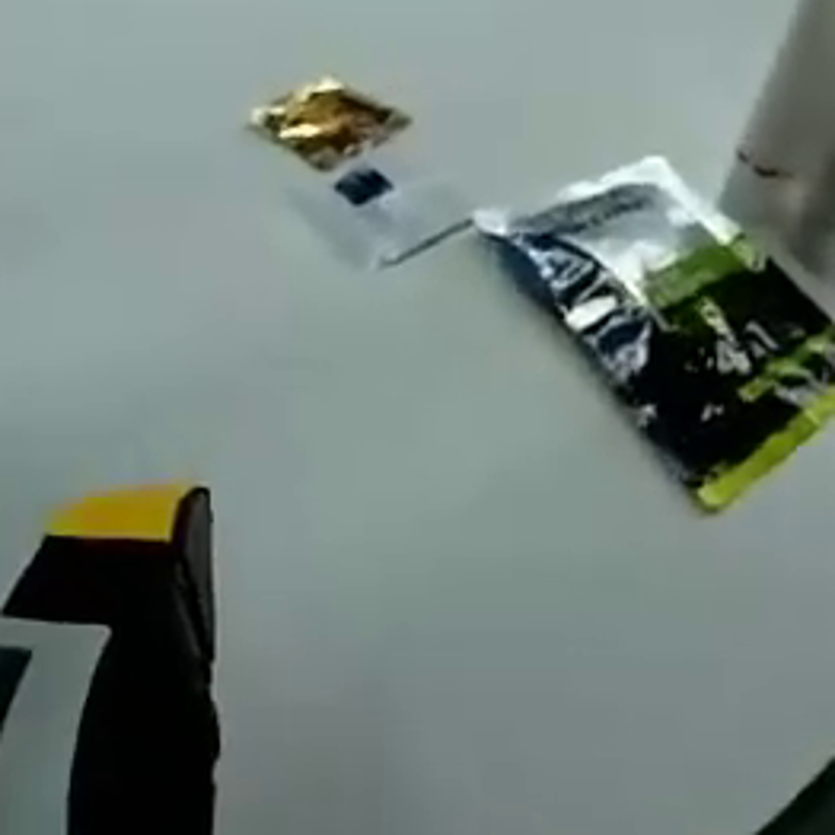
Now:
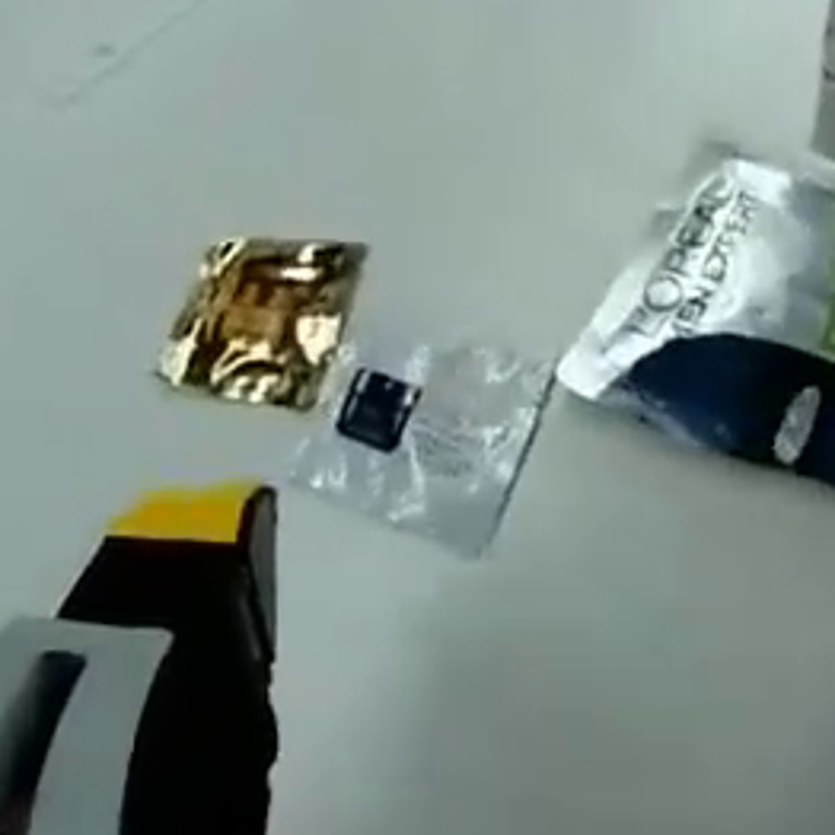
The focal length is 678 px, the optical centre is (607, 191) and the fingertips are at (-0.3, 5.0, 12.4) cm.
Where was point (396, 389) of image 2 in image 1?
[382, 183]
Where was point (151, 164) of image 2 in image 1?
[306, 22]
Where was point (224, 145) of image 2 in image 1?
[359, 35]
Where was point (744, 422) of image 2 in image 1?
[560, 290]
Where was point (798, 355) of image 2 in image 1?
[616, 280]
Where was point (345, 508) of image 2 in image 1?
[306, 216]
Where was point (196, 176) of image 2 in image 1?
[331, 42]
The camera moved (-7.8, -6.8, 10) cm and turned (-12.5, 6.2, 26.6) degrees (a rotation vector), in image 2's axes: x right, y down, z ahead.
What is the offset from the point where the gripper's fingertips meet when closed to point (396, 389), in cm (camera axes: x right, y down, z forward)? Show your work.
In image 1: (382, 183)
Lens distortion: large, but it has little effect on this depth
Corrected for the turn = (382, 183) rotated by (12.5, -6.2, -26.6) degrees = (284, 160)
Parallax in y = 160 - 389 = -229 px
Pixels from centre = 160 - 191 = -31 px
Depth = (focal length * move down - pixels from centre * move ahead) / parallax = (678 * (-6.8) - (-31) * 10) / (-229) = (-4610.4 - (-310)) / (-229) = -4300.4 / (-229) = 18.8 cm
Right of the camera ≈ -6.3 cm
Down from the camera ≈ 5.9 cm
Offset = (right, down, depth) - fingertips = (-6.3, 5.9, 18.8) - (-0.3, 5.0, 12.4) = (-6.0, 0.9, 6.4) cm
Between the fingers? no
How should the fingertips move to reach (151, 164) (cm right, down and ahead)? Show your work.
In image 1: (306, 22)
Lens distortion: large, but it has little effect on this depth
Corrected for the turn = (306, 22) rotated by (12.5, -6.2, -26.6) degrees = (107, 39)
Parallax in y = 39 - 164 = -125 px
Pixels from centre = 39 - 191 = -152 px
Depth = (focal length * move down - pixels from centre * move ahead) / parallax = (678 * (-6.8) - (-152) * 10) / (-125) = (-4610.4 - (-1520)) / (-125) = -3090.4 / (-125) = 24.7 cm
Right of the camera ≈ -19.9 cm
Down from the camera ≈ -1.2 cm
Offset = (right, down, depth) - fingertips = (-19.9, -1.2, 24.7) - (-0.3, 5.0, 12.4) = (-19.6, -6.2, 12.3) cm
Between the fingers? no
